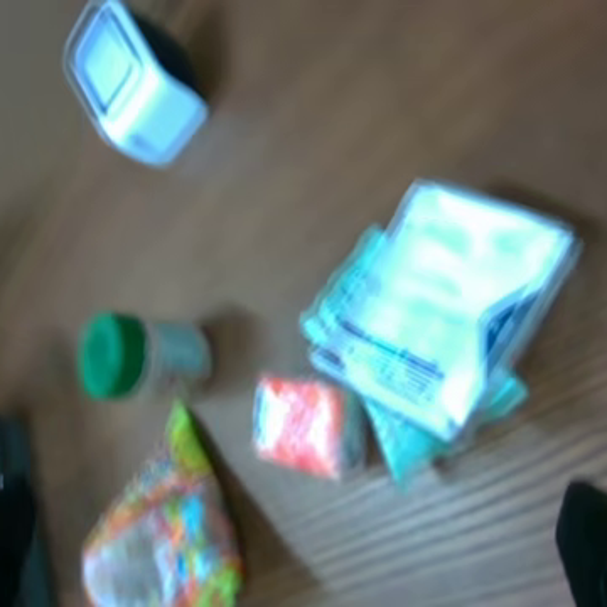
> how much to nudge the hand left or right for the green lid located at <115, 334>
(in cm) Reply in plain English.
About 12.9cm to the left.
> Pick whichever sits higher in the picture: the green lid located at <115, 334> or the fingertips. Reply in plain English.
The green lid located at <115, 334> is higher in the picture.
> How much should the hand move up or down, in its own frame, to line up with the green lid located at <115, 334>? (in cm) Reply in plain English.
It's 11.1cm down in the gripper's frame.
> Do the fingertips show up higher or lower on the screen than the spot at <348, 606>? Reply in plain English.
In the picture, the fingertips appear higher than the spot at <348, 606>.
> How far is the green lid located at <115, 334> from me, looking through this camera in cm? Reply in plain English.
38.7cm.
